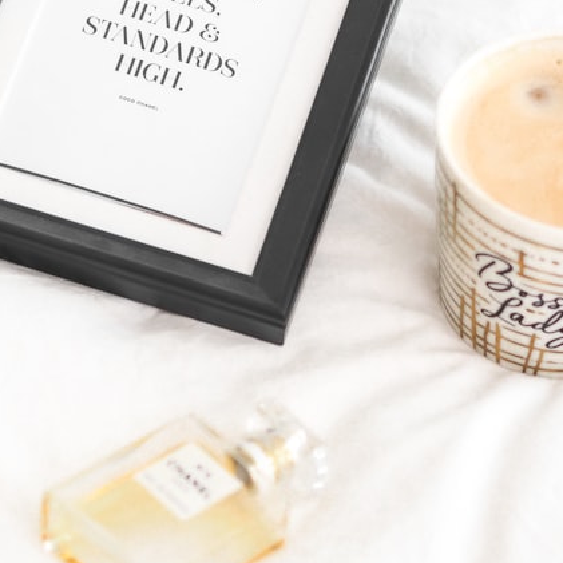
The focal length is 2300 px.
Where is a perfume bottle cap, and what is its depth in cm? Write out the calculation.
Location: (284, 452)
Opposite edges: (250, 413), (317, 492)
Apparent span = √((317 − 250)² + (492 − 413)²) = 104 px
Actual span ≈ 3.2 cm
Distance from the camera = focal length × actual span ÷ apparent span = 2300 × 3.2 ÷ 104 = 70.8 cm
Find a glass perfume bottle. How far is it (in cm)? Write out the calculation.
Location: (185, 507)
Opposite edges: (63, 559), (322, 447)
Apparent span = √((322 − 63)² + (559 − 447)²) = 282 px
Actual span ≈ 8.5 cm
Distance from the camera = focal length × actual span ÷ apparent span = 2300 × 8.5 ÷ 282 = 69.3 cm
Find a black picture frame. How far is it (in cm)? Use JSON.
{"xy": [333, 80], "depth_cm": 76.2}
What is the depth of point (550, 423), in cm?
72.7
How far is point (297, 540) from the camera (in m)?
0.696
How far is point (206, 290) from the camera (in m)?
0.745
